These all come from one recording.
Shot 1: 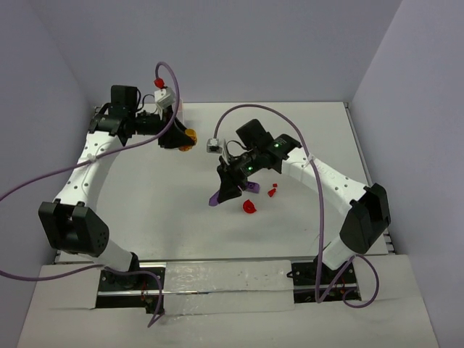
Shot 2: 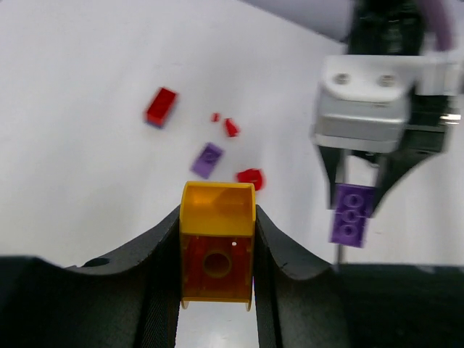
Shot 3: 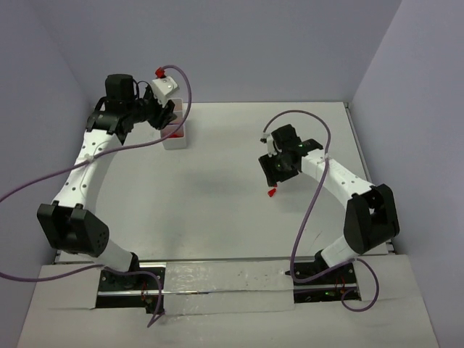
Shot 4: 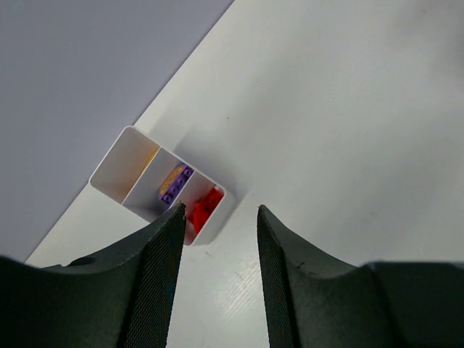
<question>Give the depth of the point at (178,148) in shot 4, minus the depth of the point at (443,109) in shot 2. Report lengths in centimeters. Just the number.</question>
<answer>33.5</answer>
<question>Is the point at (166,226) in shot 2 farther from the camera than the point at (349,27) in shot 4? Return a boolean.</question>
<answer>false</answer>
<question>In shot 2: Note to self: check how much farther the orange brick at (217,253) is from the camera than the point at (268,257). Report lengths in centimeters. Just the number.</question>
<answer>4.0</answer>
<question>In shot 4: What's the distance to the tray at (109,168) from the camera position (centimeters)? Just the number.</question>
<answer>38.4</answer>
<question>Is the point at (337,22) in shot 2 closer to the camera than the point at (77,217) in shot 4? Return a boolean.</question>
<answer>false</answer>
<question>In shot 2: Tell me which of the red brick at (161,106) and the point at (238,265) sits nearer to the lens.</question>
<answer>point at (238,265)</answer>
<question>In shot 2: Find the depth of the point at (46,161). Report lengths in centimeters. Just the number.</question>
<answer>41.6</answer>
